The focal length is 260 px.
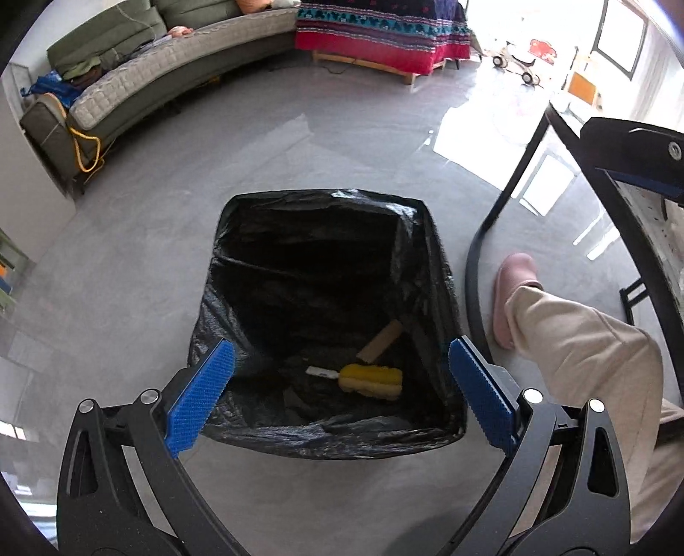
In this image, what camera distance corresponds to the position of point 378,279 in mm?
428

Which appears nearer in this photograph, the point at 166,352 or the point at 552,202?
the point at 166,352

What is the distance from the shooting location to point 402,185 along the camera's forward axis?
73.1 centimetres

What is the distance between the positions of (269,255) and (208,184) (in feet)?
1.662

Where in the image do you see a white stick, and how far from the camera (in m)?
(322, 373), 0.437 m

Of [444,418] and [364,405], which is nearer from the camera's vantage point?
[444,418]

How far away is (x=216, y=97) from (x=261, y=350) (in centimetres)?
140.0

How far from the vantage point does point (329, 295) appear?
46.0 centimetres

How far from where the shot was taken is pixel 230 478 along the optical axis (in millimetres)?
351

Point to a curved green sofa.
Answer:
(149,72)

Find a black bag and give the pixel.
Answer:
(324, 205)

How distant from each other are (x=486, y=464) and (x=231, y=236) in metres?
0.638

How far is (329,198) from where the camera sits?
0.362m

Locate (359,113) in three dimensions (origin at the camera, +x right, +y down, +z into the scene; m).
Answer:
(0.066, -0.666, 0.952)

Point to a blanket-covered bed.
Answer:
(384,30)

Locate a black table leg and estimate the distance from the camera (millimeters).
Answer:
(494, 211), 587 millimeters

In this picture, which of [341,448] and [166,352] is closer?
[341,448]

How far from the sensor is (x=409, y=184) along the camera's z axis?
0.736 metres

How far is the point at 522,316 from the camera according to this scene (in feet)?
1.368

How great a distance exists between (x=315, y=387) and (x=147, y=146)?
1.277 meters

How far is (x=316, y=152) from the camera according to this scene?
0.804 meters

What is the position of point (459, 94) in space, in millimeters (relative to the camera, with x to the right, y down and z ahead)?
(689, -1065, 1188)
